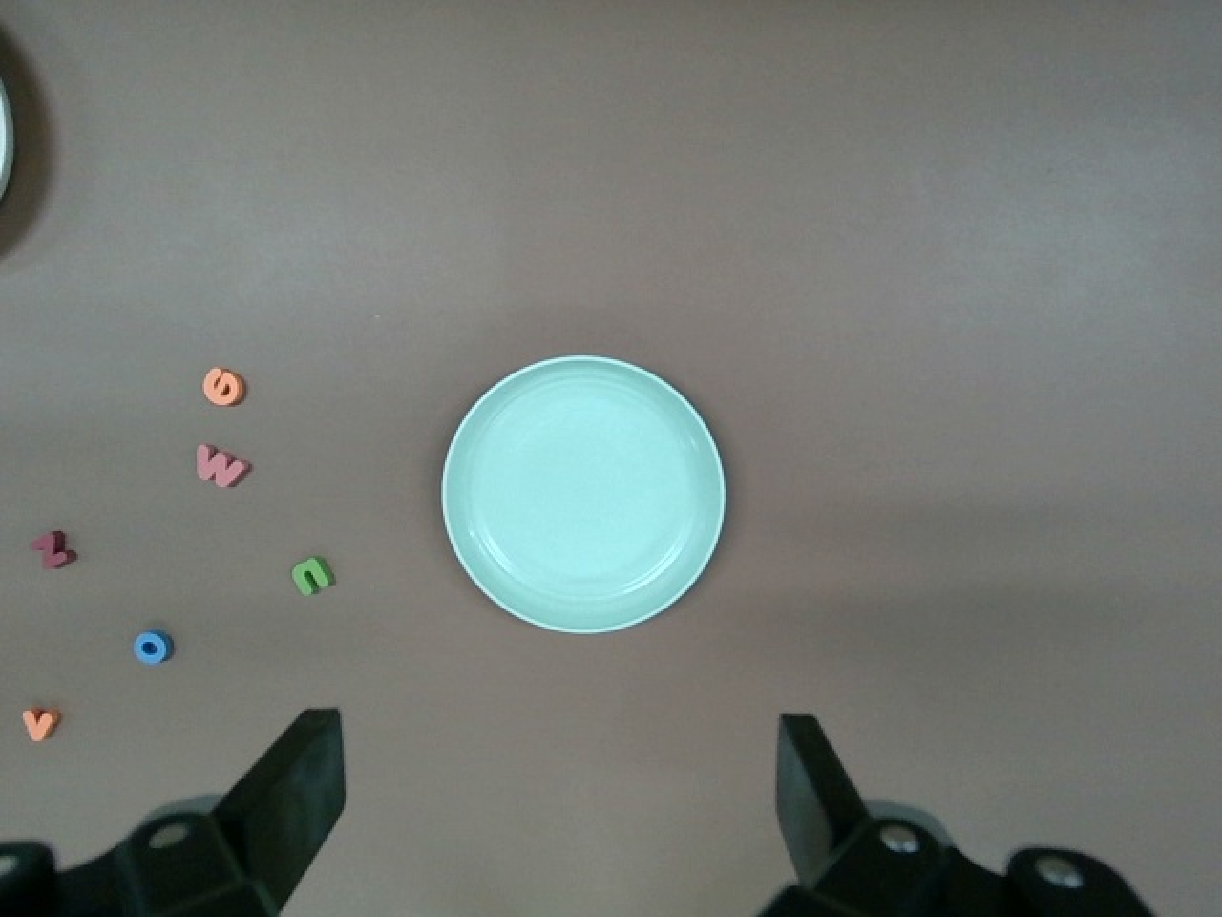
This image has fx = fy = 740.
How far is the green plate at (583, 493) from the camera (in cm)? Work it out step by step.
Physical span ≈ 20.0 cm
Opposite edges: (442, 494), (726, 494)
Apparent span = 726 − 442 = 284 px
Distance from the camera = focal length × physical span / apparent span = 740 × 20.0 / 284 = 52.1 cm
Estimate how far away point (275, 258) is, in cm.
52.2
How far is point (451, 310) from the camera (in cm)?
52.5
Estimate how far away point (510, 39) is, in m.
0.497
